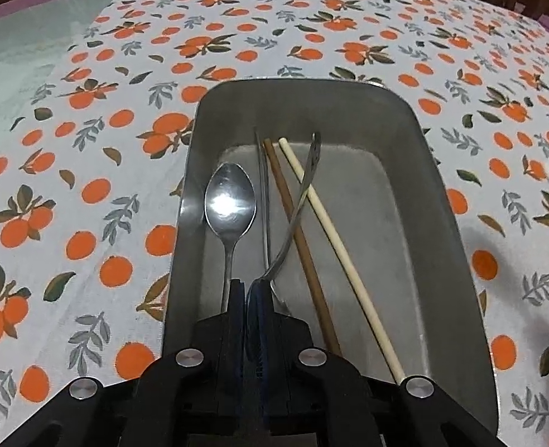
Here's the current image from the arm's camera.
(1) distance point column 116, row 176 and point column 356, row 353
Report lengths in centimetres. Return JSON.
Solution: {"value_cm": 18.6}
(2) In terms of distance from the camera, by what margin does point column 42, row 81 exceed point column 305, row 365, in centimetres? Return JSON.
Solution: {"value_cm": 21.2}
(3) Point column 356, row 353 farther than point column 478, row 396 by, in centimetres? Return JSON.
Solution: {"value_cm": 5.0}
